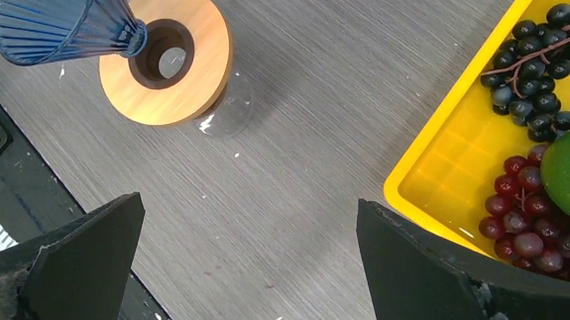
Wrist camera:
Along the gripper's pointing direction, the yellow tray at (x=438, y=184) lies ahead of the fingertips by 15cm.
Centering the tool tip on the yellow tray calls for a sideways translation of 19cm right.
